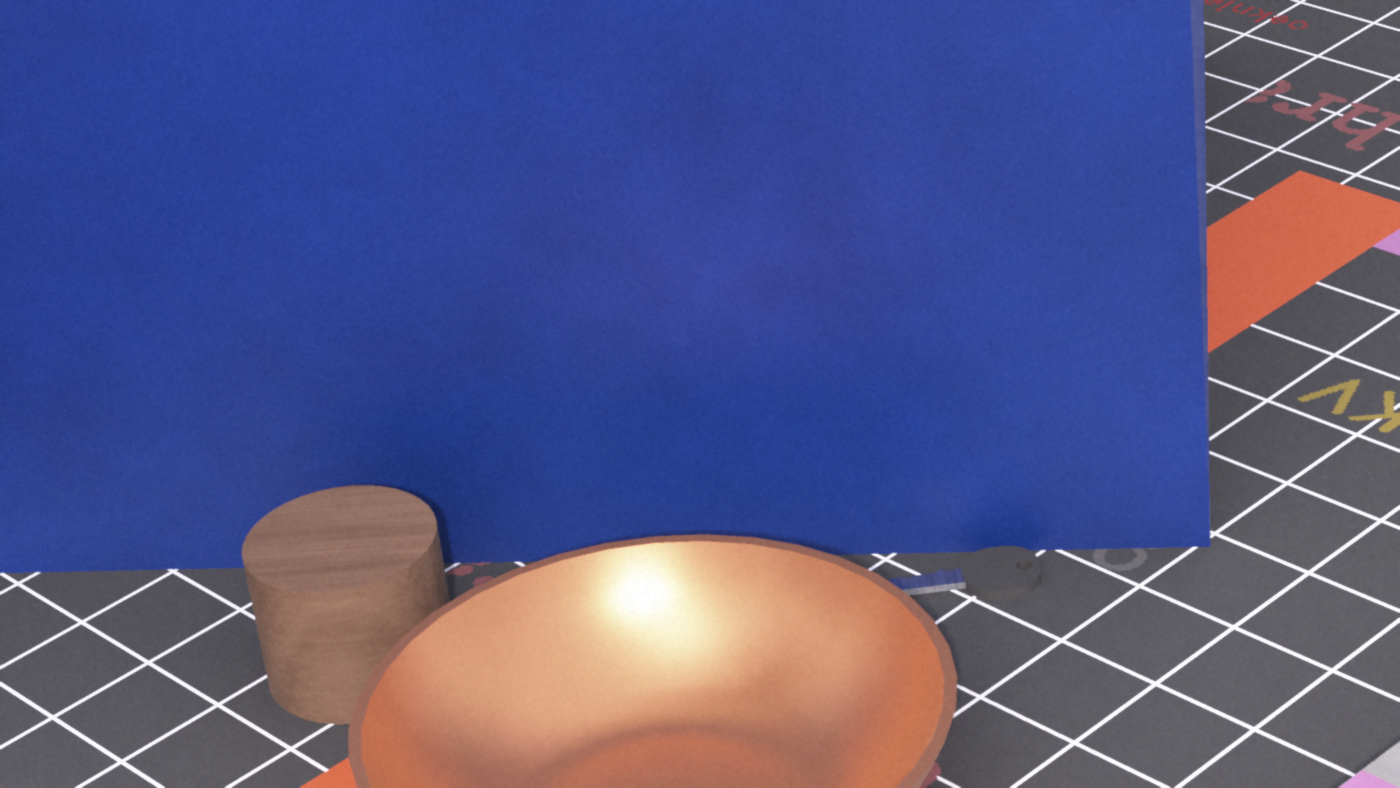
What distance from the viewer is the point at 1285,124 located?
1068 mm

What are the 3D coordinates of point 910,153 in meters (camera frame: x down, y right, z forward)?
(-0.058, 0.050, 0.824)

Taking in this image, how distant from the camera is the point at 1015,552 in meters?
0.873

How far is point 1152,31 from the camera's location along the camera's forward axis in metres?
0.800

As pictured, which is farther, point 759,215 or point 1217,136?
point 1217,136

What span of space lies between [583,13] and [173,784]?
210 mm

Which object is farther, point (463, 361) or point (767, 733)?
point (463, 361)

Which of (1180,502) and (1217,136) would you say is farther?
(1217,136)

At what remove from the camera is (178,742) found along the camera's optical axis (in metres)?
0.846

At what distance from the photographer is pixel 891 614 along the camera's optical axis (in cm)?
80.4

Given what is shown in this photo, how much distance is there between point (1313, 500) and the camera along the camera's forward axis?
0.885 metres

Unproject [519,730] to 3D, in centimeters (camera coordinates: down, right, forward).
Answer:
(8.0, -4.3, 81.8)

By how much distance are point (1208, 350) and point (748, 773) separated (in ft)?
0.734

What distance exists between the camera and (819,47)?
813 millimetres

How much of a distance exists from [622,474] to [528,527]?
0.031 m

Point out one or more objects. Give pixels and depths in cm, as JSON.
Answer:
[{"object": "key", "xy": [982, 575], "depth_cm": 86.6}]

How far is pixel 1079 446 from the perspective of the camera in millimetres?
861

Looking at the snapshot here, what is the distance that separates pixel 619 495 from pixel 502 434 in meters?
0.034
